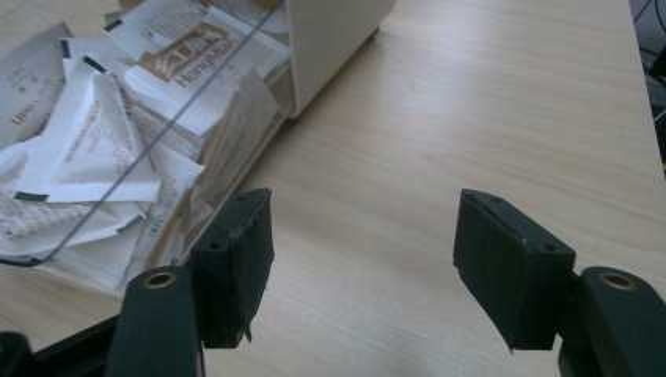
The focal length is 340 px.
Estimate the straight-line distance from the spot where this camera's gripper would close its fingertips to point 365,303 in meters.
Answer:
0.057

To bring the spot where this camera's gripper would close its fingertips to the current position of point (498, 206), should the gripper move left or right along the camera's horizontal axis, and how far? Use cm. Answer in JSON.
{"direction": "right", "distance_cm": 3.3}

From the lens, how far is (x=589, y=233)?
0.171m

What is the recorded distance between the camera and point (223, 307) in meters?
0.070

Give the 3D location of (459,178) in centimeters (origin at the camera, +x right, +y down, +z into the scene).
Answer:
(7.2, -0.6, 19.2)

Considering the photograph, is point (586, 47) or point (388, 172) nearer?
point (388, 172)

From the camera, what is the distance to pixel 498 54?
0.272m

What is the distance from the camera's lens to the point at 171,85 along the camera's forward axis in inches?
5.91

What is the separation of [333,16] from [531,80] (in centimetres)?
16.0

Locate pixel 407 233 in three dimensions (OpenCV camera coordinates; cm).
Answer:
(3.7, 2.2, 17.0)

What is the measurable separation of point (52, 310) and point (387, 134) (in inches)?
7.49

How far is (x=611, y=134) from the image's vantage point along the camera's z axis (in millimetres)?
215

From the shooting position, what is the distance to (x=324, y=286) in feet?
0.503

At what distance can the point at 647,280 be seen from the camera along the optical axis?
0.511ft

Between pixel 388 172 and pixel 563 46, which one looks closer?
pixel 388 172

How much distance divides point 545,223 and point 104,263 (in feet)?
0.664

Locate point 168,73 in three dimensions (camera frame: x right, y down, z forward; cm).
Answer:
(-7.3, -5.2, 15.2)

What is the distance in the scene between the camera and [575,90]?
24.3 cm

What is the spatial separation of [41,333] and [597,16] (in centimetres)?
46.0

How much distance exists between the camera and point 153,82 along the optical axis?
150mm

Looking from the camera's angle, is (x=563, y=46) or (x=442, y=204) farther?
(x=563, y=46)

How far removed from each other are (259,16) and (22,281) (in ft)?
0.558

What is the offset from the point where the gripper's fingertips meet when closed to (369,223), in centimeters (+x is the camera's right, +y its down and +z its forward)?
(1.0, 1.1, 6.1)

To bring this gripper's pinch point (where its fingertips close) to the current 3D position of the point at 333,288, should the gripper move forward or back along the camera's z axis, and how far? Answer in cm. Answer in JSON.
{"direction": "forward", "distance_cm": 4.1}

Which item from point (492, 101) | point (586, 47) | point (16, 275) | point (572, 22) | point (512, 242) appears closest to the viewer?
point (512, 242)

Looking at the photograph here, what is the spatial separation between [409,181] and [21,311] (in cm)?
19.1

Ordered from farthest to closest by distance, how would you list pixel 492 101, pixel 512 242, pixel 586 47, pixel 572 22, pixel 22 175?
pixel 572 22 → pixel 586 47 → pixel 492 101 → pixel 22 175 → pixel 512 242
